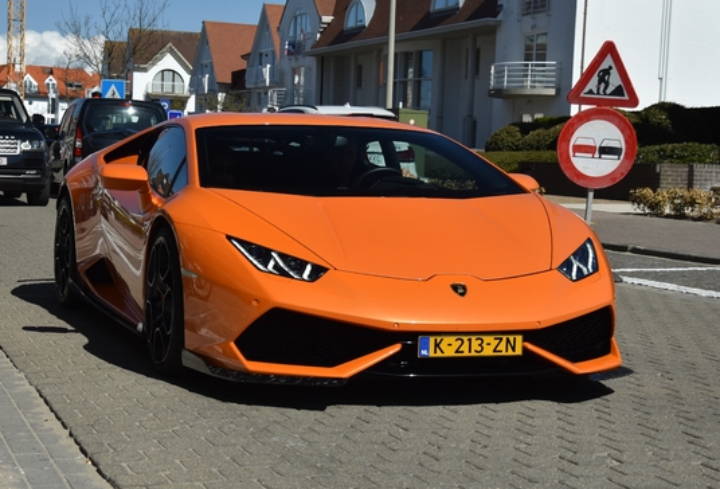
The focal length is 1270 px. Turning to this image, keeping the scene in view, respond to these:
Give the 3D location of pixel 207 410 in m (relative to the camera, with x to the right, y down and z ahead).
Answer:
(-0.66, 0.72, 5.53)

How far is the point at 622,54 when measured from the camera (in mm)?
43736

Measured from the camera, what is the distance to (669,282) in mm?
12164

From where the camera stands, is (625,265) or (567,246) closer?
(567,246)

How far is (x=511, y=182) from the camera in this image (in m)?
6.87

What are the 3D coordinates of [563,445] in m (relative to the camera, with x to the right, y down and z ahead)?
(0.81, 0.80, 5.07)

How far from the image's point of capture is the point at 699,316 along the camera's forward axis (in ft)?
31.7

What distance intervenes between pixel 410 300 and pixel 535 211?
1.26m

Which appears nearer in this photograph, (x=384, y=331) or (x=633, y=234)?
(x=384, y=331)

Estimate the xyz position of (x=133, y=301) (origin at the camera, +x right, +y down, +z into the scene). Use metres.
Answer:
(-1.21, 0.30, 6.77)

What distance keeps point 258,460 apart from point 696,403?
2382mm

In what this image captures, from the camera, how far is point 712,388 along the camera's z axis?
6.47m

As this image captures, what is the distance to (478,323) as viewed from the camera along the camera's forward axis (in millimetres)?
5410

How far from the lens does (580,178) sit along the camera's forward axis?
40.3ft

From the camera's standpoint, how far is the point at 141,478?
4.41 metres

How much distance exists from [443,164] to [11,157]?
13.8 metres

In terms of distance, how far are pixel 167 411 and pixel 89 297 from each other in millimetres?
2502

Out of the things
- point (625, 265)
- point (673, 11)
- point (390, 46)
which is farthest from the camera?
point (673, 11)

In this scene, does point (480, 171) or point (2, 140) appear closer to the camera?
point (480, 171)

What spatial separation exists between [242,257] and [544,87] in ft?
133

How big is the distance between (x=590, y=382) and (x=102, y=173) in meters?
2.81

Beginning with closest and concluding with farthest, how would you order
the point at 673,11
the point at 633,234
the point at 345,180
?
1. the point at 345,180
2. the point at 633,234
3. the point at 673,11

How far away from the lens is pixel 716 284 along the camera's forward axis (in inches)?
482
